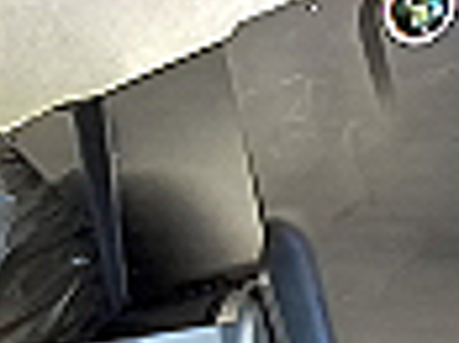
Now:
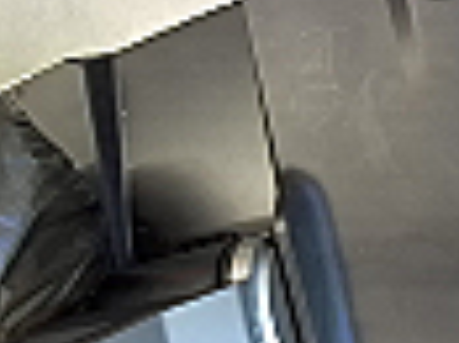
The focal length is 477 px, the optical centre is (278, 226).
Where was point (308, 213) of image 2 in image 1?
[293, 263]
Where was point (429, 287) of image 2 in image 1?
[413, 336]
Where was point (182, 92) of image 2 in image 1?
[170, 133]
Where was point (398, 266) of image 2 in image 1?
[381, 315]
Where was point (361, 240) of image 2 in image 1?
[345, 288]
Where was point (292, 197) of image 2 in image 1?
[276, 247]
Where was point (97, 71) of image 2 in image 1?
[87, 114]
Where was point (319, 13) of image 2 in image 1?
[297, 60]
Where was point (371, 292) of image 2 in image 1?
[357, 341]
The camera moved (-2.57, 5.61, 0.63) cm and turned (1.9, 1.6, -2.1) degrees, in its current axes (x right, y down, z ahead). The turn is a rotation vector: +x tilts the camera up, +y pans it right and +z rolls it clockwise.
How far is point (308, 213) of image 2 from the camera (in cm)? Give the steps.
Match in image 1: (293, 263)
Lens distortion: small
Without the rotation = (293, 263) rotated by (-1.9, -1.6, 2.1) degrees = (278, 279)
Parallax in y = 279 − 213 = 66 px
Pixels from centre = 279 − 226 = 53 px
Depth = (focal length × move down − pixels from centre × move ahead) / parallax = (477 × 5.61 − 53 × 0.63) / 66 = (2675.97 − 33.39) / 66 = 2642.58 / 66 = 40.0 cm
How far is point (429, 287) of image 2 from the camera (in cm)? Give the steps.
Match in image 1: (413, 336)
Lens distortion: small
Without the rotation = (413, 336) rotated by (-1.9, -1.6, 2.1) degrees = (395, 357)
Parallax in y = 357 − 287 = 70 px
Pixels from centre = 357 − 226 = 131 px
Depth = (focal length × move down − pixels from centre × move ahead) / parallax = (477 × 5.61 − 131 × 0.63) / 70 = (2675.97 − 82.53) / 70 = 2593.44 / 70 = 37.0 cm
